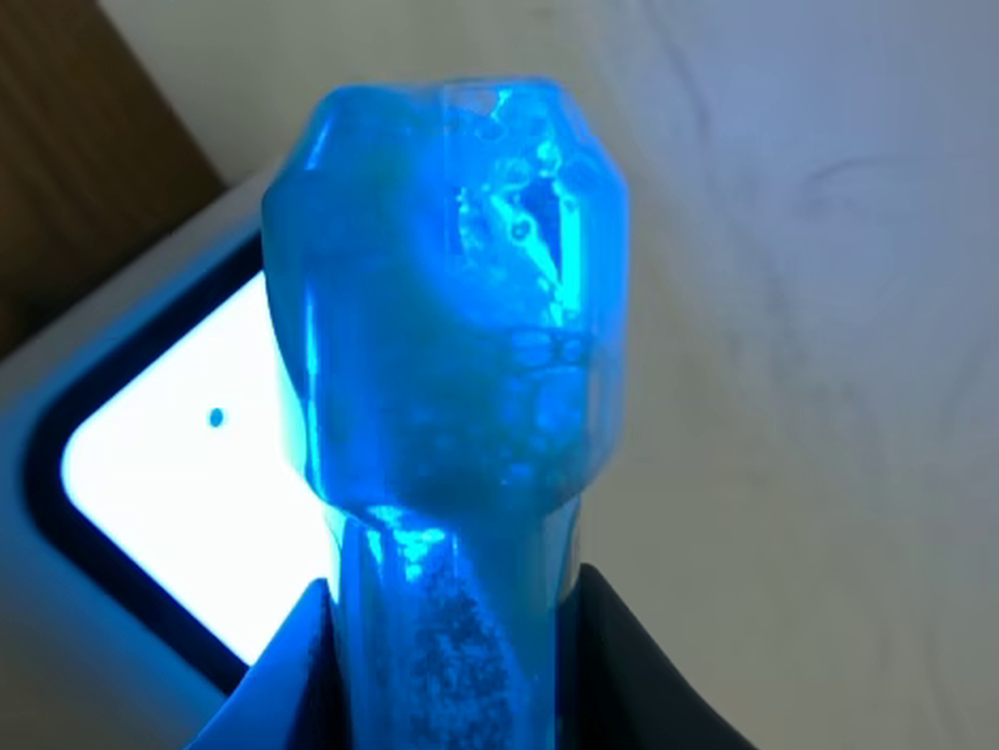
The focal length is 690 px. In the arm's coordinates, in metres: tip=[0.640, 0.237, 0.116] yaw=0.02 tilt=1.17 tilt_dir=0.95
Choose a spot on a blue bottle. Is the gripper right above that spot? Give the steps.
Blue bottle: pixel (447, 211)
Going straight down, the gripper lands at: (238, 638)
Offset right in the picture ≈ -0.034 m (measured parallel to the ground, though from here the point appears right of the landing spot)
Offset up in the picture ≈ 0.038 m
Picture right, in the arm's axes = (cos(yaw), sin(yaw)) = (cos(0.02), sin(0.02)) = (1.000, 0.020)
Picture up, in the arm's axes = (-sin(yaw), cos(yaw)) = (-0.020, 1.000)
Move = offset right · picture right + offset up · picture up = -0.034 · (1.000, 0.020) + 0.038 · (-0.020, 1.000) = (-0.035, 0.037) m
Target = tip + move = (0.640, 0.237) + (-0.035, 0.037) = (0.605, 0.274) m
Length of the move = √((-0.035)² + 0.037²) = 0.051 m
Lined up (within 0.02 m)? 0.051 ≥ 0.02, so no
